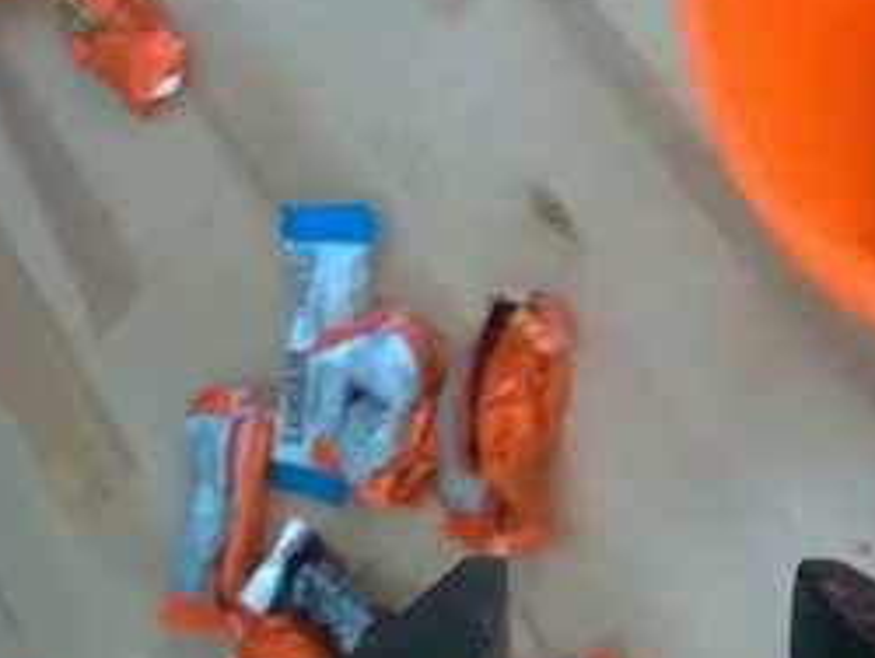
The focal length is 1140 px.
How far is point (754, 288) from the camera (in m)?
0.311
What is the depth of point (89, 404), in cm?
40.9
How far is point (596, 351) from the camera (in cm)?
33.0
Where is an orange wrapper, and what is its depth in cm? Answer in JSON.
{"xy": [502, 414], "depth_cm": 32.1}
